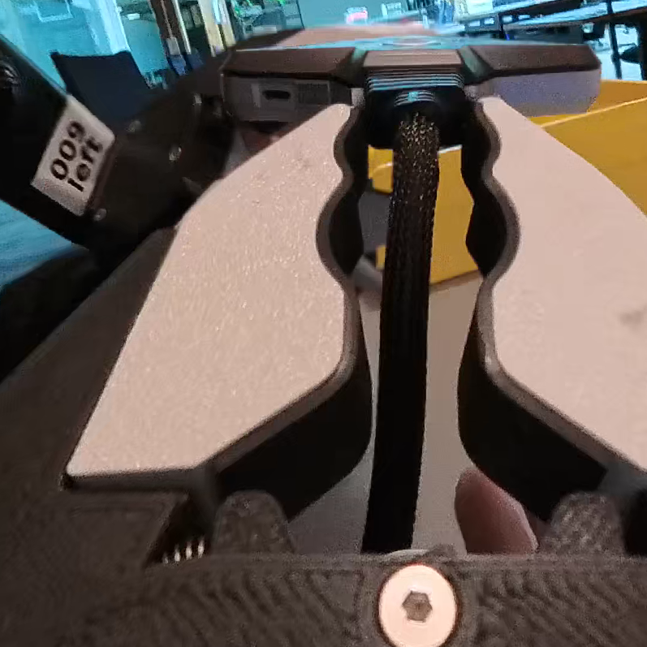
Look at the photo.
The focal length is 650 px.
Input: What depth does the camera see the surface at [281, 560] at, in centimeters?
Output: 6.1 cm
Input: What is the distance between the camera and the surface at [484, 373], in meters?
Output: 0.075 m
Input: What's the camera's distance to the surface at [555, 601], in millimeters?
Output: 56 mm
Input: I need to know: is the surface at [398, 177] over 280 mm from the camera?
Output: no
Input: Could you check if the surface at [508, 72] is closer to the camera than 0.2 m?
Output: yes
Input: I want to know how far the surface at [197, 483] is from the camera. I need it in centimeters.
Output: 7.1 cm
